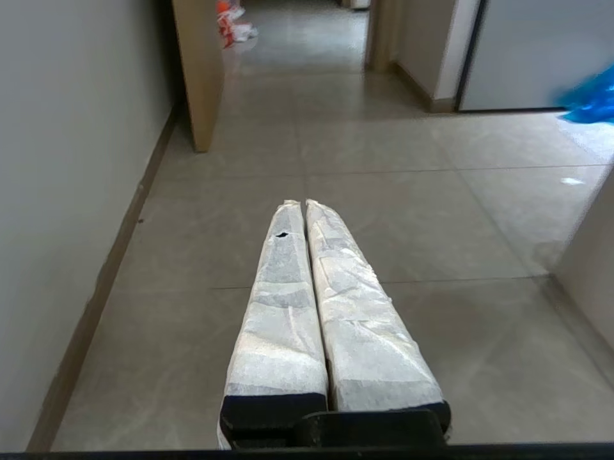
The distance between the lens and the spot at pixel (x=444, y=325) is 1.09 m.
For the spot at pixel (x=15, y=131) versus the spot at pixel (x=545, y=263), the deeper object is the spot at pixel (x=545, y=263).
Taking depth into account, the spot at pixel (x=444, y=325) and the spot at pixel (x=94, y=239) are 0.93 m apart.
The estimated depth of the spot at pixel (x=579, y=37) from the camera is 1.99 m.
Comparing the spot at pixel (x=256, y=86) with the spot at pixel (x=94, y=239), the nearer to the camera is the spot at pixel (x=94, y=239).
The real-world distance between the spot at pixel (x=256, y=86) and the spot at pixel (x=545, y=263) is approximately 1.81 m.
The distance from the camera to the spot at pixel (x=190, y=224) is 1.38 m.
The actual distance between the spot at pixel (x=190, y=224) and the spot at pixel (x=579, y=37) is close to 1.91 m.
